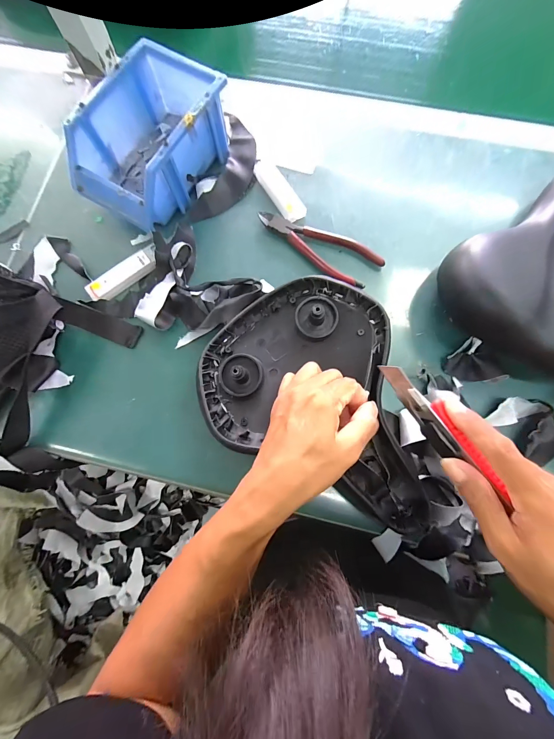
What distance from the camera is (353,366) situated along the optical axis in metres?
0.275

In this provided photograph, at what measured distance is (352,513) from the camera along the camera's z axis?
1.003 feet

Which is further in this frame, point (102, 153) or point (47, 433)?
point (102, 153)

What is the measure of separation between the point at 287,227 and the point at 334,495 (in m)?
0.307

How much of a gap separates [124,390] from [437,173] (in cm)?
46.4

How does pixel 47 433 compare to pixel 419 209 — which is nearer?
pixel 47 433

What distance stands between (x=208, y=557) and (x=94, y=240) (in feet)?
1.261

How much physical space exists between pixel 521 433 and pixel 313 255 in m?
0.287

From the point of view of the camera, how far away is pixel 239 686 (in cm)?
13.1

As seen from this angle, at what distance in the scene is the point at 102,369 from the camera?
0.341 metres

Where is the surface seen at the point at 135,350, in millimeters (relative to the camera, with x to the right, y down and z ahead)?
(-162, -22, 348)

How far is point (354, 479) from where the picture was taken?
0.884ft

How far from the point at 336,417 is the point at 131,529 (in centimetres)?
58.4

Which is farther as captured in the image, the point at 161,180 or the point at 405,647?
the point at 161,180

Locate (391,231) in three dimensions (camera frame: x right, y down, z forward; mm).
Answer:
(140, -168, 370)

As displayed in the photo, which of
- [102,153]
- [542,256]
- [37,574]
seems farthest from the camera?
[37,574]

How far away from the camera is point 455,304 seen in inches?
12.17

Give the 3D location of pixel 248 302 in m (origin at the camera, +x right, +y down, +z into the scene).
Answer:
(-0.030, -0.070, 0.316)

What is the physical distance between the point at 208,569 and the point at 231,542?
24mm

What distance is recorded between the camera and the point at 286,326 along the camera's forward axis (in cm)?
30.2

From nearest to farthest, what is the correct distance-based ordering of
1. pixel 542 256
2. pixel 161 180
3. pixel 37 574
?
pixel 542 256, pixel 161 180, pixel 37 574

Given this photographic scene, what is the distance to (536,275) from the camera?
281mm

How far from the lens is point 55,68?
0.448 meters
